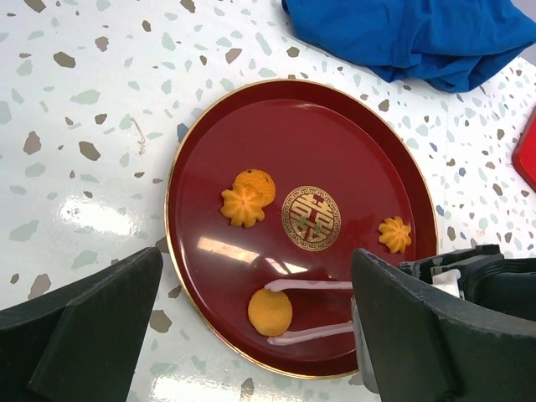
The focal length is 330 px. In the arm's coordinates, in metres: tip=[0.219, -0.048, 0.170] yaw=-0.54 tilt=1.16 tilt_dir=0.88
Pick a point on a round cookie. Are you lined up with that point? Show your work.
Round cookie: at (270, 307)
Spot straight below the gripper: (202, 279)
Gap right in the image ≈ 0.062 m
Gap up in the image ≈ -0.024 m
Image right, in the arm's axes = (cos(yaw), sin(yaw)) = (cos(-0.54), sin(-0.54)) = (0.858, -0.514)
Image up, in the arm's axes = (-sin(yaw), cos(yaw)) = (0.514, 0.858)
Move = gap right · image right + gap up · image up = 0.062 · (0.858, -0.514) + (-0.024) · (0.514, 0.858) = (0.041, -0.052) m
Target = tip + move = (0.219, -0.048) + (0.041, -0.052) = (0.260, -0.100) m
Length of the move = √(0.041² + (-0.052)²) = 0.066 m
Lined up (within 0.02 m)? 0.066 ≥ 0.02, so no
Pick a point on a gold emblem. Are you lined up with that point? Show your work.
Gold emblem: at (310, 213)
Spot straight below the gripper: (202, 279)
Gap right in the image ≈ 0.109 m
Gap up in the image ≈ 0.070 m
Image right, in the arm's axes = (cos(yaw), sin(yaw)) = (cos(-0.54), sin(-0.54)) = (0.858, -0.514)
Image up, in the arm's axes = (-sin(yaw), cos(yaw)) = (0.514, 0.858)
Move = gap right · image right + gap up · image up = 0.109 · (0.858, -0.514) + 0.070 · (0.514, 0.858) = (0.130, 0.004) m
Target = tip + move = (0.219, -0.048) + (0.130, 0.004) = (0.349, -0.044) m
Length of the move = √(0.130² + 0.004²) = 0.130 m
Lined up (within 0.02 m)? 0.130 ≥ 0.02, so no
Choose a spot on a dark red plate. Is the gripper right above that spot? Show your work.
Dark red plate: at (302, 131)
Spot straight below the gripper: (202, 279)
Gap right in the image ≈ 0.103 m
Gap up in the image ≈ 0.167 m
Image right, in the arm's axes = (cos(yaw), sin(yaw)) = (cos(-0.54), sin(-0.54)) = (0.858, -0.514)
Image up, in the arm's axes = (-sin(yaw), cos(yaw)) = (0.514, 0.858)
Move = gap right · image right + gap up · image up = 0.103 · (0.858, -0.514) + 0.167 · (0.514, 0.858) = (0.174, 0.090) m
Target = tip + move = (0.219, -0.048) + (0.174, 0.090) = (0.393, 0.042) m
Length of the move = √(0.174² + 0.090²) = 0.196 m
Lined up (within 0.02 m)? 0.196 ≥ 0.02, so no
